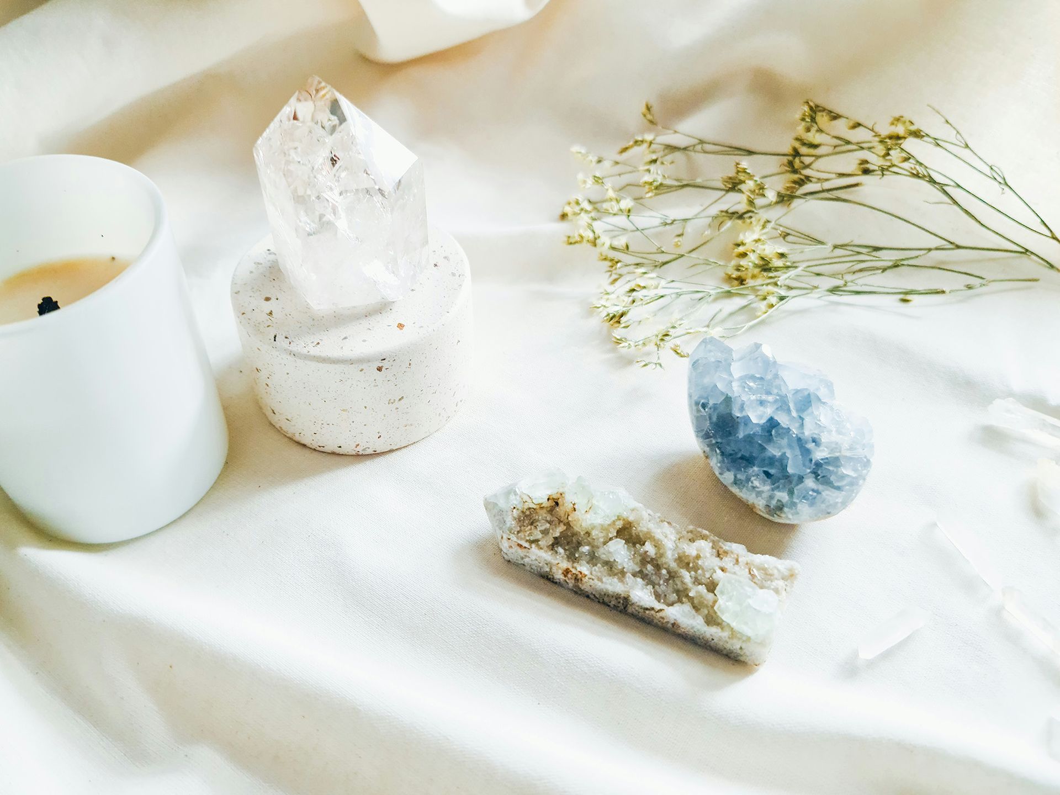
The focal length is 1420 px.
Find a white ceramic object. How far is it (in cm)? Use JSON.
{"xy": [358, 354], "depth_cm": 44.5}
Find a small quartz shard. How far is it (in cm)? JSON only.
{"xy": [644, 562], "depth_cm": 42.8}
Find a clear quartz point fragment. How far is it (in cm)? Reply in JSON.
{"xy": [342, 202], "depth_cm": 44.7}
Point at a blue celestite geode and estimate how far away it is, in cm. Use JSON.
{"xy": [775, 433], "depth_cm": 43.2}
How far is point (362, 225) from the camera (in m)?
0.45
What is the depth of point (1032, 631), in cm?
42.8
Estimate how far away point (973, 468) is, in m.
0.47
